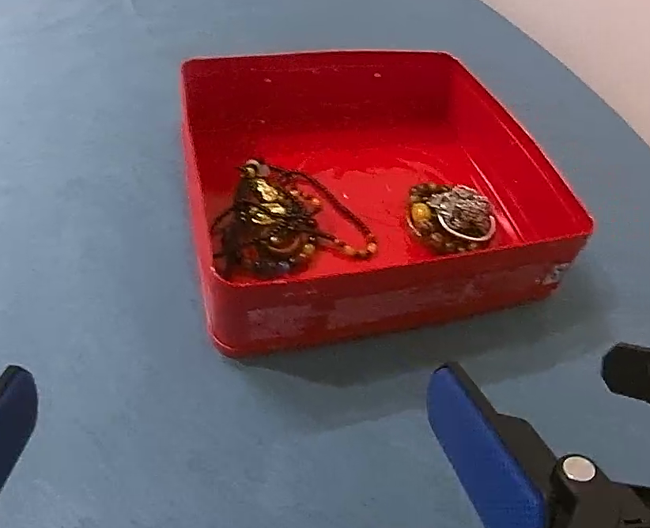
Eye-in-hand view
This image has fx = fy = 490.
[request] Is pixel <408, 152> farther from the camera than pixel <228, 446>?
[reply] Yes.
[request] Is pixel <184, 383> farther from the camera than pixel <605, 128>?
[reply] No.
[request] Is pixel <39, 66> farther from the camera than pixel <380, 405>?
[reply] Yes.
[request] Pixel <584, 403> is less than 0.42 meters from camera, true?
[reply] Yes.
